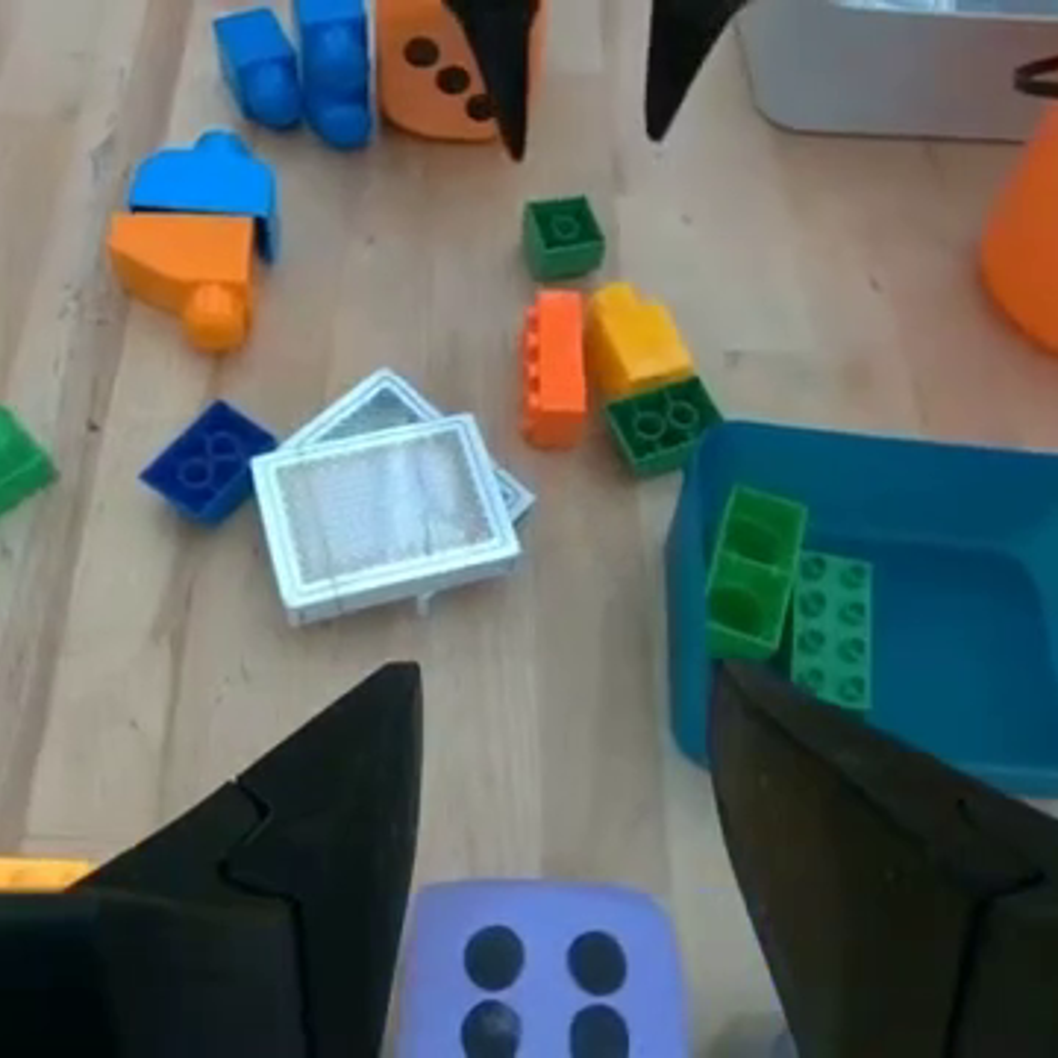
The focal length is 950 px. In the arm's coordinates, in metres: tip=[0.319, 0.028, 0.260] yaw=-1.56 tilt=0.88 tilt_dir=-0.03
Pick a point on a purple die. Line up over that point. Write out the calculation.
Purple die: at (539, 956)
Going straight down, the gripper lands at: (472, 921)
Offset right in the picture ≈ 0.018 m
Offset up in the picture ≈ -0.008 m
Picture right, in the arm's axes = (cos(yaw), sin(yaw)) = (cos(-1.56), sin(-1.56)) = (0.011, -1.000)
Picture up, in the arm's axes = (-sin(yaw), cos(yaw)) = (1.000, 0.011)
Move = offset right × picture right + offset up × picture up = 0.018 × (0.011, -1.000) + (-0.008) × (1.000, 0.011) = (-0.008, -0.018) m
Goal = tip + move = (0.319, 0.028) + (-0.008, -0.018) = (0.311, 0.010) m
Length of the move = √((-0.008)² + (-0.018)²) = 0.01970 m
Lined up before moving (within 0.02 m)? 0.01970 < 0.02, so yes
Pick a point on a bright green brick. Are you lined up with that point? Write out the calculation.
Bright green brick: at (833, 650)
Going straight down, the gripper lands at: (472, 921)
Offset right in the picture ≈ 0.143 m
Offset up in the picture ≈ 0.108 m
Picture right, in the arm's axes = (cos(yaw), sin(yaw)) = (cos(-1.56), sin(-1.56)) = (0.011, -1.000)
Picture up, in the arm's axes = (-sin(yaw), cos(yaw)) = (1.000, 0.011)
Move = offset right × picture right + offset up × picture up = 0.143 × (0.011, -1.000) + 0.108 × (1.000, 0.011) = (0.110, -0.142) m
Goal = tip + move = (0.319, 0.028) + (0.110, -0.142) = (0.429, -0.114) m
Length of the move = √(0.110² + (-0.142)²) = 0.180 m
Lined up (within 0.02 m)? 0.180 ≥ 0.02, so no
